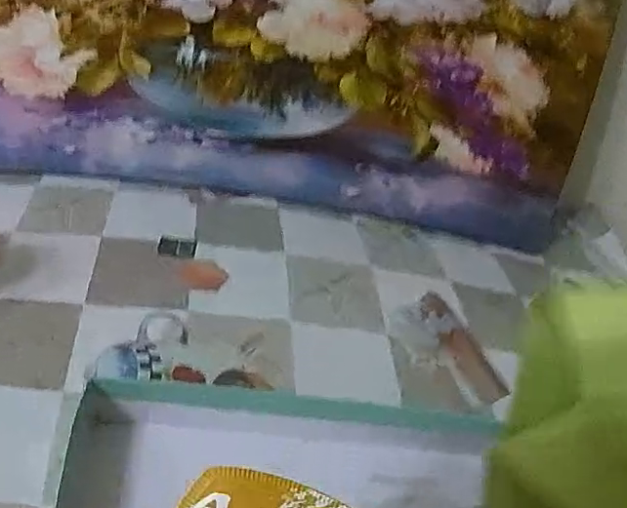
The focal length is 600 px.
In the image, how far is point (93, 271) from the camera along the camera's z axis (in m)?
0.355

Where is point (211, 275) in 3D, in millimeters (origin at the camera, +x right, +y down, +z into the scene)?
(-64, 13, 377)

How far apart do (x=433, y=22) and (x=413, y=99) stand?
2.58 inches

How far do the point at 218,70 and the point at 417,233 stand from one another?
20.4 centimetres

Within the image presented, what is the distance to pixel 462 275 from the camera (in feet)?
1.488

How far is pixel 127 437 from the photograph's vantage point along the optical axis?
26.1cm

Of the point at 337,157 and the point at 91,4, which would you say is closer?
the point at 91,4

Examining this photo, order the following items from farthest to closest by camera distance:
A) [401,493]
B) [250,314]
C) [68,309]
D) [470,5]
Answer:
[470,5], [250,314], [68,309], [401,493]

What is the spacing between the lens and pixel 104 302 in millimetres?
335

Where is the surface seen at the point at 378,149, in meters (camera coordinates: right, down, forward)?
(0.051, -0.085, 0.472)

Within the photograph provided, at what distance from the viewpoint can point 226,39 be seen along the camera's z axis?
42.3 centimetres

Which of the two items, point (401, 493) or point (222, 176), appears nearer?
point (401, 493)

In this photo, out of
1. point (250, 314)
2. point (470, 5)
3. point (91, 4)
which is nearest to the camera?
point (250, 314)

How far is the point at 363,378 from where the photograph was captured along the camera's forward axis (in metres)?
0.337

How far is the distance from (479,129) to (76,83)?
311mm

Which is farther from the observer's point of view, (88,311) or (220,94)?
(220,94)

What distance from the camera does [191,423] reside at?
0.894 ft

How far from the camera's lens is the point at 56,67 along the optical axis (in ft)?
1.339

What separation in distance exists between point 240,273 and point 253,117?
0.135 m

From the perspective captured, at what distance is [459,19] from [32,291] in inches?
14.28

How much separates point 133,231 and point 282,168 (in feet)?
0.428

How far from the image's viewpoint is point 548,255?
534 millimetres

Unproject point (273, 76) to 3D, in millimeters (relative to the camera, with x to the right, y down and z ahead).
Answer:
(-27, -136, 439)
